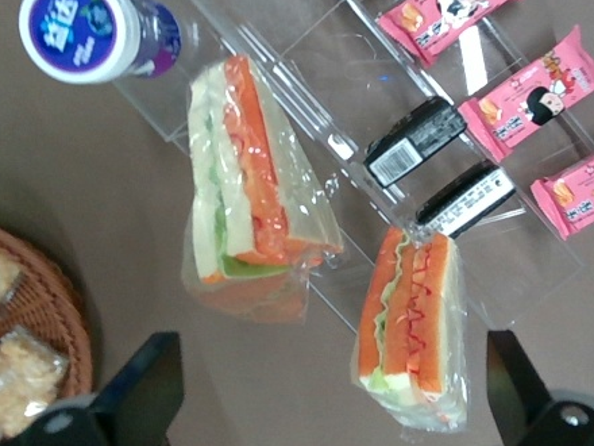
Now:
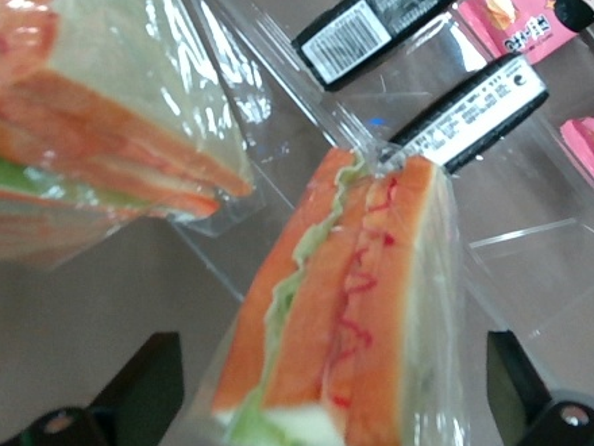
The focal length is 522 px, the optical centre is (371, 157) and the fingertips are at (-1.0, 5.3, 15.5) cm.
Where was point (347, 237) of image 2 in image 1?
[406, 287]
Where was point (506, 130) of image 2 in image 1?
[490, 211]
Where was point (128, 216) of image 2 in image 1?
[292, 273]
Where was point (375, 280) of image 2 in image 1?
[424, 314]
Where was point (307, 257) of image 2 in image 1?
[388, 301]
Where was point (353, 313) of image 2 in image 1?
[415, 332]
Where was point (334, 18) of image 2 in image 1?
[388, 148]
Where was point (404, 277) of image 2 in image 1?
[437, 313]
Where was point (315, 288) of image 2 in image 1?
[395, 318]
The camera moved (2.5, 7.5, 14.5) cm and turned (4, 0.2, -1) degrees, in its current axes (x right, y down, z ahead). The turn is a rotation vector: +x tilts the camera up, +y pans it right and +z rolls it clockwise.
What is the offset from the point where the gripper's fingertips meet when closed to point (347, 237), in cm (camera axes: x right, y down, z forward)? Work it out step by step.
Same point in image 1: (406, 287)
Lens distortion: small
With the camera's turn undone = (406, 287) rotated by (-4, -0.2, 1) degrees = (402, 327)
Shift in y = 327 - 237 = 90 px
Pixels from centre = 327 - 157 = 170 px
Depth = (focal length * move down - pixels from centre * move ahead) / shift = (522 * 7.5 - 170 * 14.5) / 90 = (3915 - 2465) / 90 = 1450 / 90 = 16.1 cm
Right of the camera = (x - centre x) * depth / focal length = (347 - 371) * 16.1 / 522 = -0.7 cm
Down from the camera = (y - centre y) * depth / focal length = (237 - 157) * 16.1 / 522 = 2.5 cm
Offset = (right, down, depth) - fingertips = (-0.7, 2.5, 16.1) - (-1.0, 5.3, 15.5) = (0.3, -2.8, 0.6) cm
Between the fingers? no
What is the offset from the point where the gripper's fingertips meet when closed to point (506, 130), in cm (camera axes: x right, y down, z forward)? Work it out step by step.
Same point in image 1: (490, 211)
Lens distortion: small
With the camera's turn undone = (490, 211) rotated by (-4, -0.2, 1) degrees = (488, 250)
Shift in y = 250 - 130 = 120 px
Pixels from centre = 250 - 157 = 93 px
Depth = (focal length * move down - pixels from centre * move ahead) / shift = (522 * 7.5 - 93 * 14.5) / 120 = (3915 - 1348.5) / 120 = 2566.5 / 120 = 21.4 cm
Right of the camera = (x - centre x) * depth / focal length = (506 - 371) * 21.4 / 522 = 5.5 cm
Down from the camera = (y - centre y) * depth / focal length = (130 - 157) * 21.4 / 522 = -1.1 cm
Offset = (right, down, depth) - fingertips = (5.5, -1.1, 21.4) - (-1.0, 5.3, 15.5) = (6.5, -6.4, 5.9) cm
Between the fingers? no
